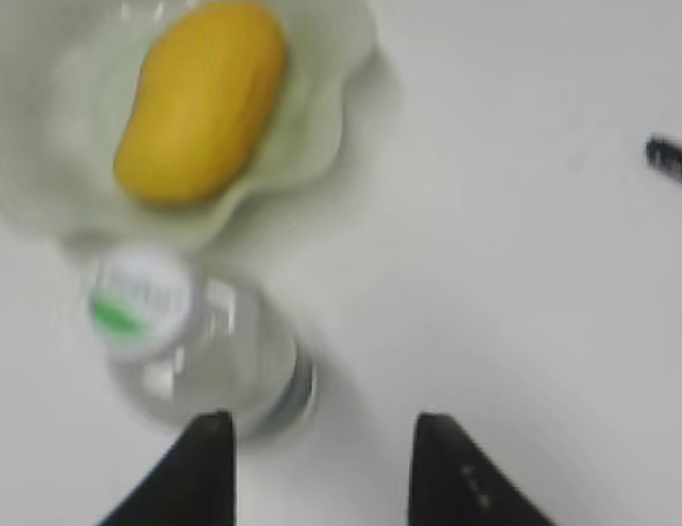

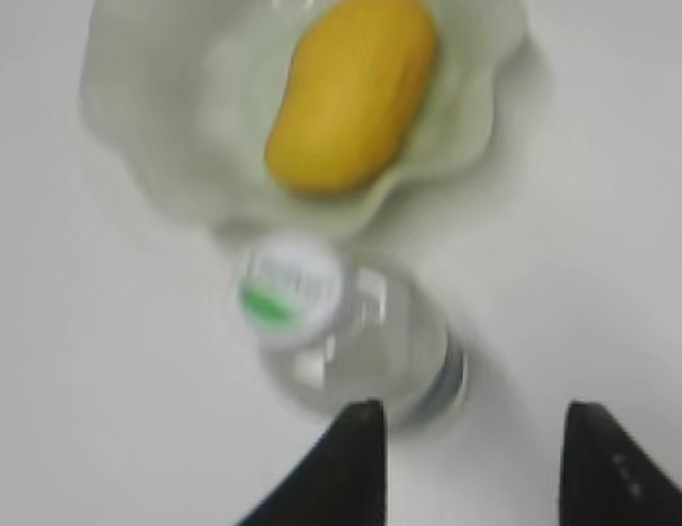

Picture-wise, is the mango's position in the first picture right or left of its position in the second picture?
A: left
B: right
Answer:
A
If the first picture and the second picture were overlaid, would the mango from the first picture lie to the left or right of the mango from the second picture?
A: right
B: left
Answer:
B
